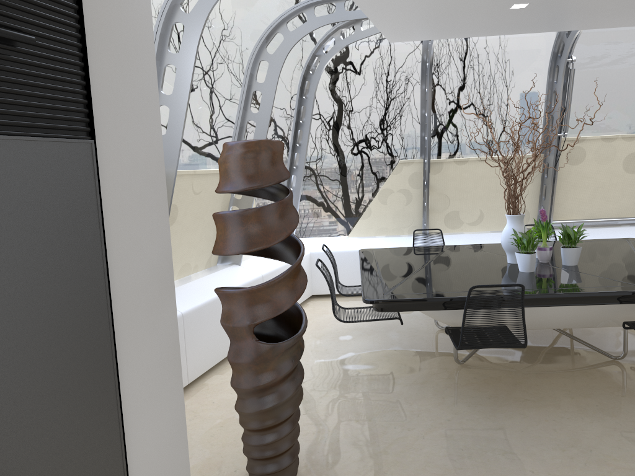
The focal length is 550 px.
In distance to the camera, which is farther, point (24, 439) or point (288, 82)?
point (288, 82)

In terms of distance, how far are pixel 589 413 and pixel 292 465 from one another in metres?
2.01

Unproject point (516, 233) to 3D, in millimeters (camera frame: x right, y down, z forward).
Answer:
(1621, -38, 4486)

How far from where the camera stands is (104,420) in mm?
1917

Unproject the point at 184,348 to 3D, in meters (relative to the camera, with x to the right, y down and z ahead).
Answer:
(-1.03, 0.86, 4.26)

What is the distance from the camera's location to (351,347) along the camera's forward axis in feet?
16.9

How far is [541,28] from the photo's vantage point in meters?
5.26

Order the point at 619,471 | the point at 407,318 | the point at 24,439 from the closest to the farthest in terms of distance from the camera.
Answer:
the point at 24,439, the point at 619,471, the point at 407,318

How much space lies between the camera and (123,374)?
80.6 inches

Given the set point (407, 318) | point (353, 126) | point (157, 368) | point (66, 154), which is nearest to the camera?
point (66, 154)

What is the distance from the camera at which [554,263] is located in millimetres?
4790

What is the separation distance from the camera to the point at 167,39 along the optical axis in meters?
3.96

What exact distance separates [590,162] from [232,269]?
477 cm

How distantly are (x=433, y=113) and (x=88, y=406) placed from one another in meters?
5.96

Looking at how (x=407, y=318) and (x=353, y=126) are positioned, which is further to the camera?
(x=353, y=126)

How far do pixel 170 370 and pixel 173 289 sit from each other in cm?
34

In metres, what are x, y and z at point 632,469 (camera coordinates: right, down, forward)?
(1.67, 1.23, 2.92)

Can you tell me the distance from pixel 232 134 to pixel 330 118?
1935 mm

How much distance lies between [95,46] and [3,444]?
1.31 metres

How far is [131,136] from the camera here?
2109mm

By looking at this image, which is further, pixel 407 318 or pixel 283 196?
pixel 407 318

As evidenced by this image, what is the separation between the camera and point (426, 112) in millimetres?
6759

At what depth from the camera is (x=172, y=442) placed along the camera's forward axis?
2.34m
